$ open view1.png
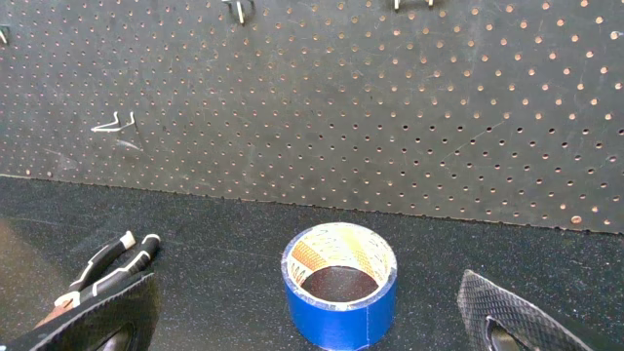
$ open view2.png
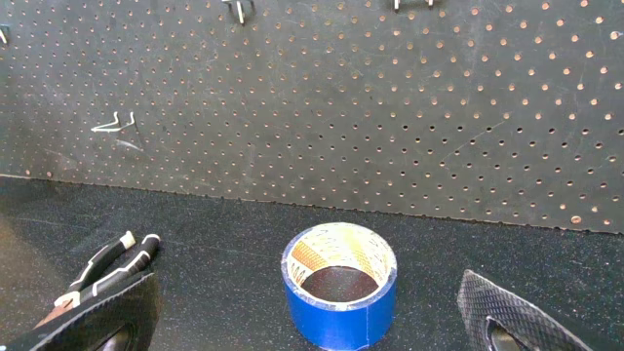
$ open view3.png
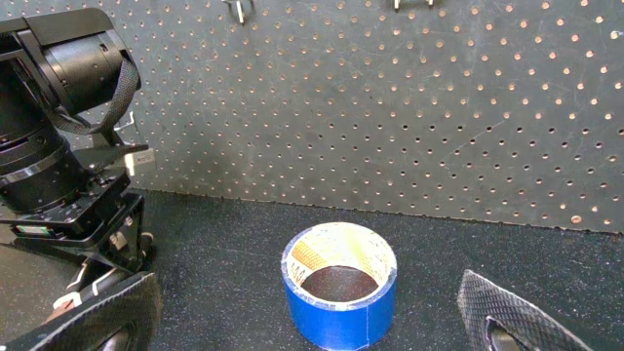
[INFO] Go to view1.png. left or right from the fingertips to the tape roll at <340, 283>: right
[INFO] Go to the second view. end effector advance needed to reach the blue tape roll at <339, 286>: 0.137 metres
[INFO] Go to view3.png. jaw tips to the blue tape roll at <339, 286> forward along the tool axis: 0.136 metres
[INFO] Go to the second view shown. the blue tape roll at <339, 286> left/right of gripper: right
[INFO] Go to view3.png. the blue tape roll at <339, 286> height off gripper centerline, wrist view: down by 0.150 metres
